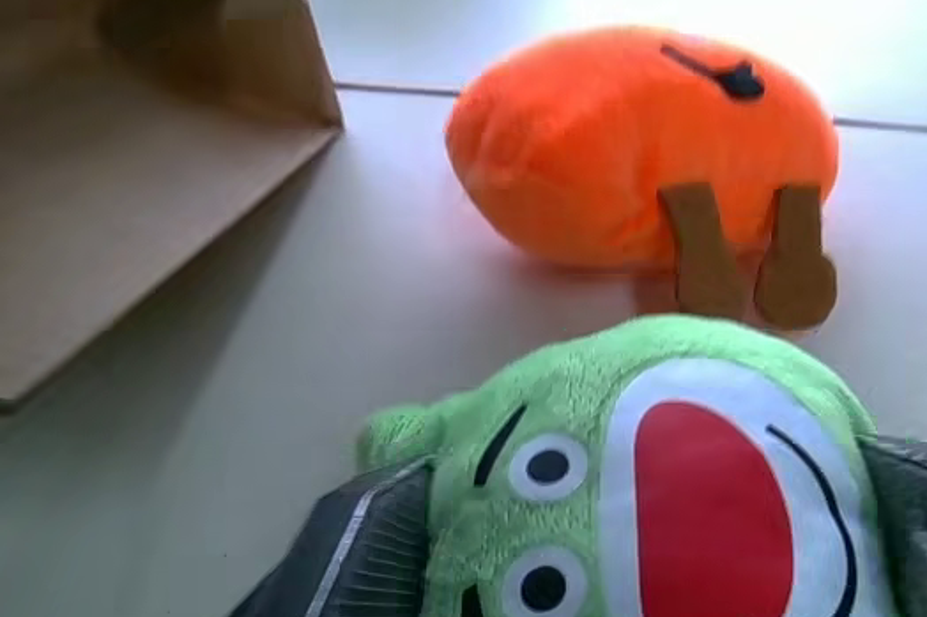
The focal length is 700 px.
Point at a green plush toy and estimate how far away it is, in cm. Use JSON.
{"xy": [658, 601], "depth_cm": 7.7}
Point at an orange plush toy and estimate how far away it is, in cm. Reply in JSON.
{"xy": [623, 149], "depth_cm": 15.1}
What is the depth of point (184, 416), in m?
0.146
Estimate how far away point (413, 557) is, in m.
0.088
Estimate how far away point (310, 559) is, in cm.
7.3
